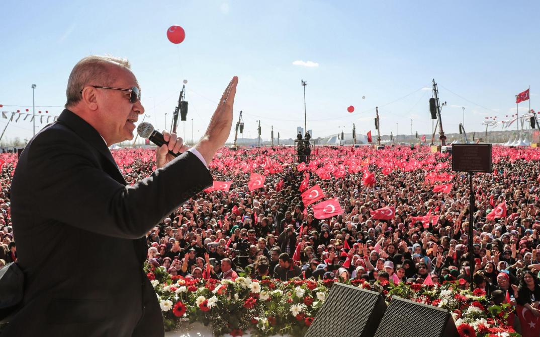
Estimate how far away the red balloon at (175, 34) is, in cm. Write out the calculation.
Edge pixels: (175, 24), (175, 44)
True span ≈ 29.7 cm
Span in pixels = 44 - 24 = 20 px
Focal length ≈ 400 px
Depth = focal length · true span / span in pixels = 400 · 29.7 / 20 = 594.0 cm
